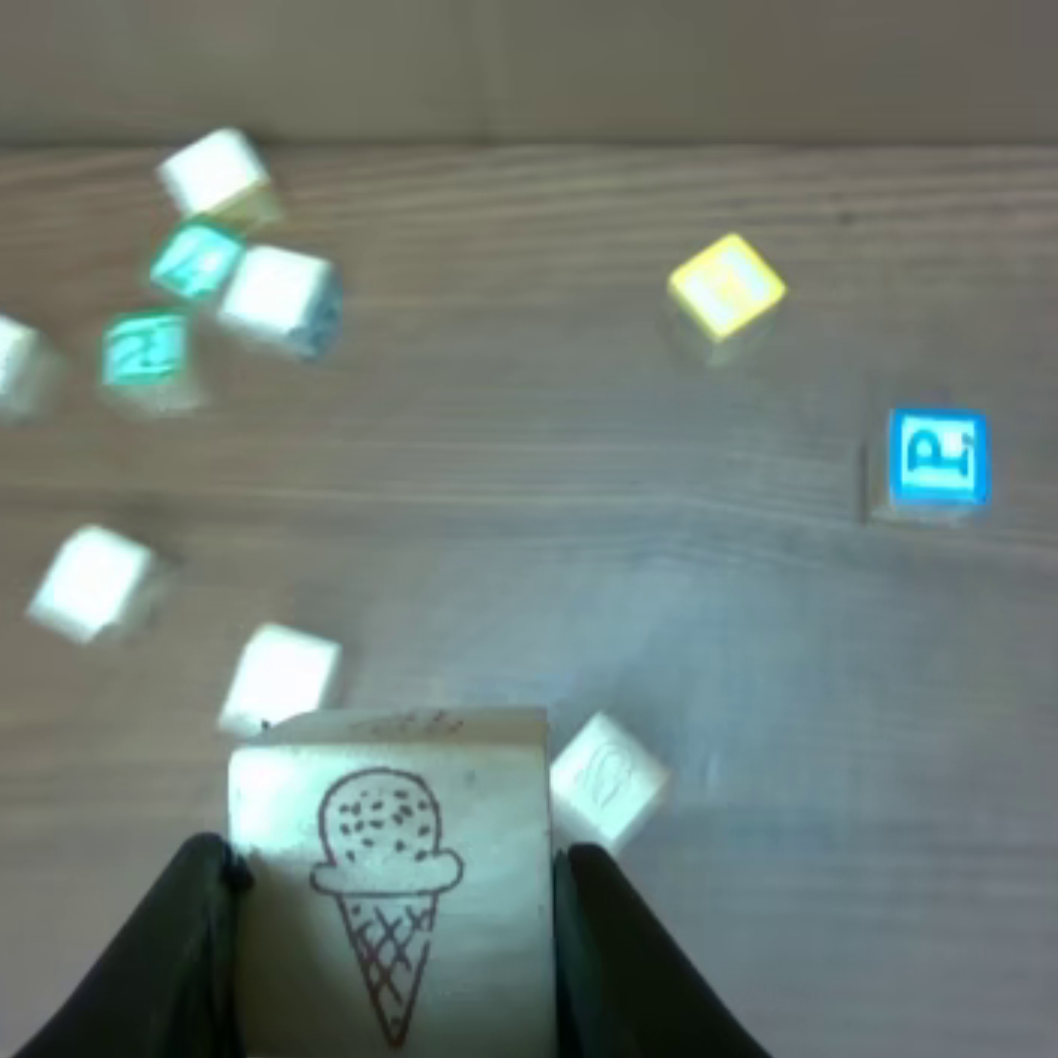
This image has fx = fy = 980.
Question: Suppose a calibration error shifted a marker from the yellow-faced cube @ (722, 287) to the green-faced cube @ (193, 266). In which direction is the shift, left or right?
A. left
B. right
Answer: A

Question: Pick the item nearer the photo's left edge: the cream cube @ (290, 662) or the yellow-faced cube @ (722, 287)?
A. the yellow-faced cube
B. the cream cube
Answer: B

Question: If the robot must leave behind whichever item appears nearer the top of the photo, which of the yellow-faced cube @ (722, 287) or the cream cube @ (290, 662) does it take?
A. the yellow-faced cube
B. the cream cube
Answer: B

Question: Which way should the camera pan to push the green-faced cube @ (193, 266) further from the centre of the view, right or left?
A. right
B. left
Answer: A

